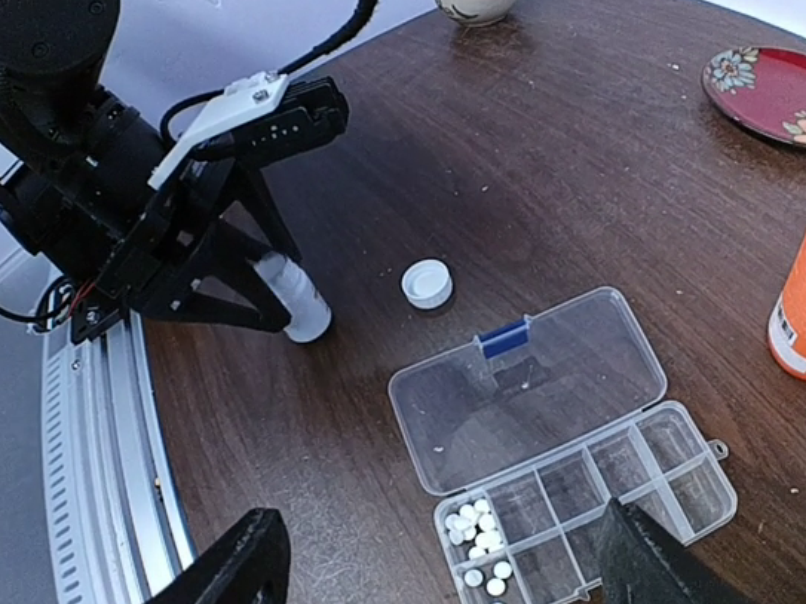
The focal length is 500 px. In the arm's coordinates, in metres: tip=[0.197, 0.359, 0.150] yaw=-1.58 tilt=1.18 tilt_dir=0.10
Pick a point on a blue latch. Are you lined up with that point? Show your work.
Blue latch: pixel (505, 339)
Going straight down, the gripper lands at: (517, 594)
Offset right in the image ≈ 0.007 m, ignoring height (the point only appears left of the landing spot because of the viewpoint)
Offset up in the image ≈ 0.123 m
Image right, in the arm's axes = (cos(yaw), sin(yaw)) = (cos(-1.58), sin(-1.58)) = (-0.009, -1.000)
Image up, in the arm's axes = (-sin(yaw), cos(yaw)) = (1.000, -0.009)
Move = offset right * image right + offset up * image up = 0.007 * (-0.009, -1.000) + 0.123 * (1.000, -0.009) = (0.123, -0.008) m
Target = tip + move = (0.197, 0.359) + (0.123, -0.008) = (0.320, 0.351) m
Length of the move = sqrt(0.123^2 + (-0.008)^2) = 0.123 m
Lined up (within 0.02 m)? 0.123 >= 0.02, so no
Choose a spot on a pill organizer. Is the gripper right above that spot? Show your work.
Pill organizer: pixel (541, 420)
Going straight down, the gripper lands at: (517, 594)
Offset right in the image ≈ 0.018 m
Offset up in the image ≈ 0.087 m
Image right, in the arm's axes = (cos(yaw), sin(yaw)) = (cos(-1.58), sin(-1.58)) = (-0.009, -1.000)
Image up, in the arm's axes = (-sin(yaw), cos(yaw)) = (1.000, -0.009)
Move = offset right * image right + offset up * image up = 0.018 * (-0.009, -1.000) + 0.087 * (1.000, -0.009) = (0.087, -0.019) m
Target = tip + move = (0.197, 0.359) + (0.087, -0.019) = (0.284, 0.340) m
Length of the move = sqrt(0.087^2 + (-0.019)^2) = 0.089 m
Lined up (within 0.02 m)? 0.089 >= 0.02, so no
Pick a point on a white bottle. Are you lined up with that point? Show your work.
White bottle: pixel (281, 272)
Going straight down, the gripper lands at: (517, 594)
Offset right in the image ≈ -0.114 m
Offset up in the image ≈ 0.168 m
Image right, in the arm's axes = (cos(yaw), sin(yaw)) = (cos(-1.58), sin(-1.58)) = (-0.009, -1.000)
Image up, in the arm's axes = (-sin(yaw), cos(yaw)) = (1.000, -0.009)
Move = offset right * image right + offset up * image up = -0.114 * (-0.009, -1.000) + 0.168 * (1.000, -0.009) = (0.169, 0.112) m
Target = tip + move = (0.197, 0.359) + (0.169, 0.112) = (0.366, 0.471) m
Length of the move = sqrt(0.169^2 + 0.112^2) = 0.203 m
Lined up (within 0.02 m)? 0.203 >= 0.02, so no
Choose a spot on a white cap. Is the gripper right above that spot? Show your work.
White cap: pixel (425, 282)
Going straight down, the gripper lands at: (517, 594)
Offset right in the image ≈ -0.040 m
Offset up in the image ≈ 0.185 m
Image right, in the arm's axes = (cos(yaw), sin(yaw)) = (cos(-1.58), sin(-1.58)) = (-0.009, -1.000)
Image up, in the arm's axes = (-sin(yaw), cos(yaw)) = (1.000, -0.009)
Move = offset right * image right + offset up * image up = -0.040 * (-0.009, -1.000) + 0.185 * (1.000, -0.009) = (0.185, 0.038) m
Target = tip + move = (0.197, 0.359) + (0.185, 0.038) = (0.382, 0.397) m
Length of the move = sqrt(0.185^2 + 0.038^2) = 0.189 m
Lined up (within 0.02 m)? 0.189 >= 0.02, so no
